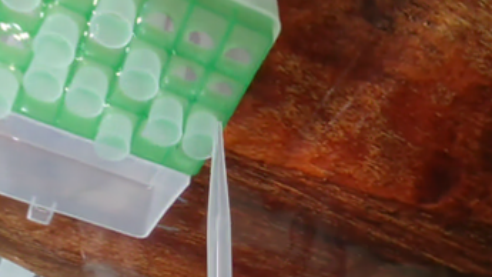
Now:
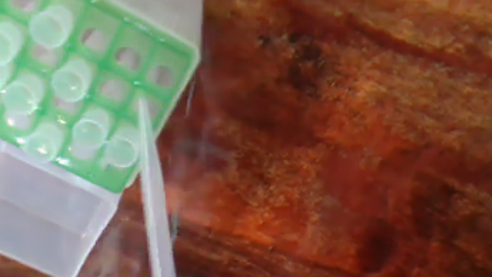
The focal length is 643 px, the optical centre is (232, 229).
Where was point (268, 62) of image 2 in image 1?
out of view
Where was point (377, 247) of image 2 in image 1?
[436, 180]
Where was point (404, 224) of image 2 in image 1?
[468, 158]
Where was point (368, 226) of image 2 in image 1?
[430, 160]
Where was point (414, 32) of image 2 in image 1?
out of view
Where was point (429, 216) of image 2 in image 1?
out of view
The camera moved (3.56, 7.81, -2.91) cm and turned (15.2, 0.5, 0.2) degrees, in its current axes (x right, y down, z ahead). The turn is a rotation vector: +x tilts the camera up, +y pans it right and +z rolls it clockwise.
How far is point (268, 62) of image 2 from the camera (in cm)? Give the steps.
Same point in image 1: out of view, so can't triangulate
Estimated depth: about 43.5 cm
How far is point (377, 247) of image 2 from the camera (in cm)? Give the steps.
Same point in image 1: (436, 180)
Lens distortion: small
Without the rotation = (436, 180) rotated by (-15.2, -0.5, -0.2) degrees = (433, 351)
Disparity in y = 351 - 247 = 104 px
Pixels from centre = 351 - 229 = 122 px
Depth = (focal length * move down - pixels from centre * move ahead) / disparity = (643 * 7.81 - 122 * (-2.91)) / 104 = (5021.83 - (-355.02)) / 104 = 5376.85 / 104 = 51.7 cm
